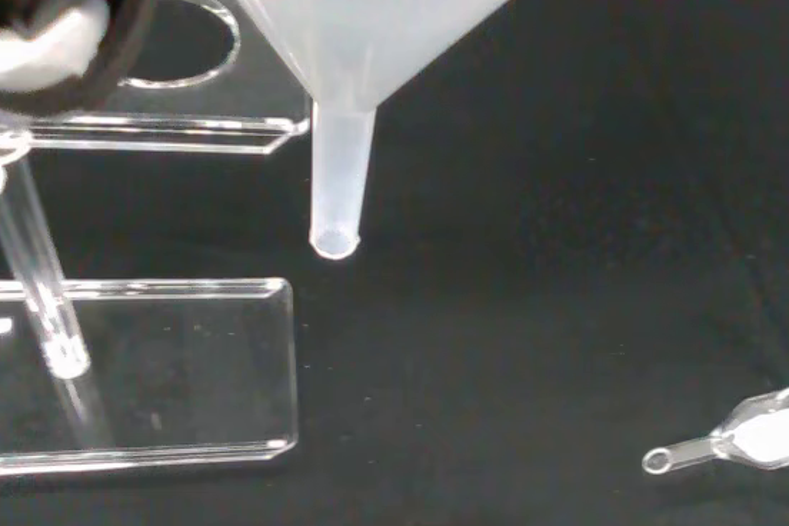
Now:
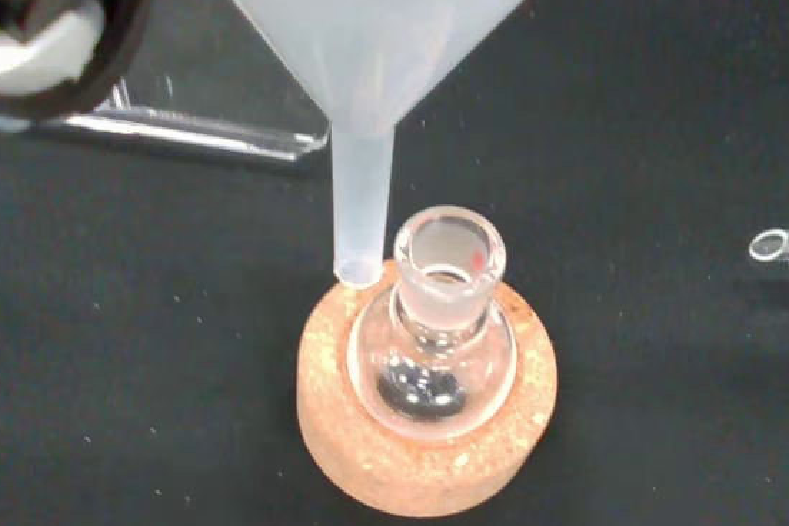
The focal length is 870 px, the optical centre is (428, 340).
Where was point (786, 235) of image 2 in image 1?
[669, 451]
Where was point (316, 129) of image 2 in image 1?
[285, 430]
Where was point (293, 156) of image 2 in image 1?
[269, 456]
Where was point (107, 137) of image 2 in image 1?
[111, 477]
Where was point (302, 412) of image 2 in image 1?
out of view
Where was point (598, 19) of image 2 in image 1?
[485, 268]
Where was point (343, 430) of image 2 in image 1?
out of view
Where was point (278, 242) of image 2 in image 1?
out of view
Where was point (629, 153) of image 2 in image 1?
[534, 389]
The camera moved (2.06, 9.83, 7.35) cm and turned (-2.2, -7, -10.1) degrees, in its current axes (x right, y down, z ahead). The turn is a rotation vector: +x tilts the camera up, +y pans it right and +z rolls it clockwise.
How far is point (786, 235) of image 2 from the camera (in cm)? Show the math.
In image 1: (669, 451)
Lens distortion: small
Corrected for the turn = (669, 451) rotated by (2.2, 7, 10.1) degrees = (764, 473)
Shift in y = 473 - 235 = 238 px
Pixels from centre = 473 - 340 = 133 px
Depth = (focal length × move down - pixels from centre × move ahead) / shift = (870 × 9.83 - 133 × 7.35) / 238 = (8552.1 - 977.55) / 238 = 7574.55 / 238 = 31.8 cm
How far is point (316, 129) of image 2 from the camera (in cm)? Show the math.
In image 1: (285, 430)
Lens distortion: small
Corrected for the turn = (285, 430) rotated by (2.2, 7, 10.1) degrees = (382, 379)
Shift in y = 379 - 129 = 250 px
Pixels from centre = 379 - 340 = 39 px
Depth = (focal length × move down - pixels from centre × move ahead) / shift = (870 × 9.83 - 39 × 7.35) / 250 = (8552.1 - 286.65) / 250 = 8265.45 / 250 = 33.1 cm
